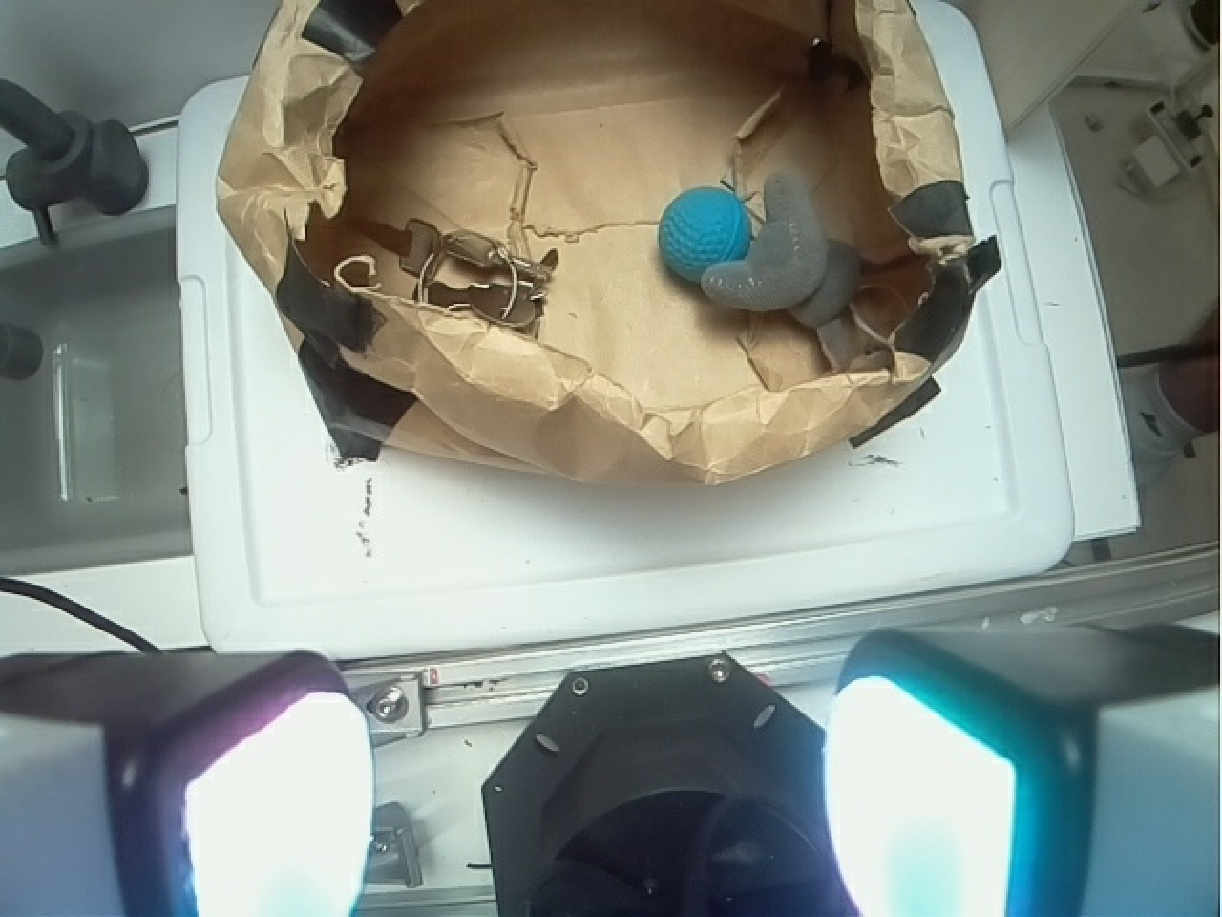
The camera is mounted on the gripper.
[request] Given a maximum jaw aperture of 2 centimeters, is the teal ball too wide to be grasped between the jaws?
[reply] Yes.
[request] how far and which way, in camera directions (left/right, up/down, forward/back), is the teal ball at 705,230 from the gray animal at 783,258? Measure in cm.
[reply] left: 3.0 / up: 1.6 / forward: 1.3
